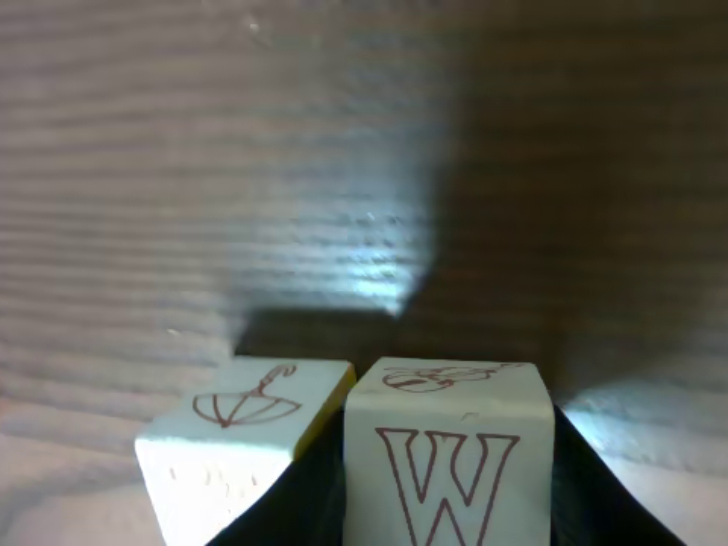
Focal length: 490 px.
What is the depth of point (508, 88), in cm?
8.2
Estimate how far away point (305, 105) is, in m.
0.09
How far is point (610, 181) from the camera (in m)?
0.08
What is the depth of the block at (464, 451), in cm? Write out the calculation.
Actual span ≈ 3.3 cm
Edges: (345, 451), (552, 451)
Span in the image = 552 - 345 = 207 px
Depth = focal length * actual span / span in the image = 490 * 3.3 / 207 = 7.8 cm
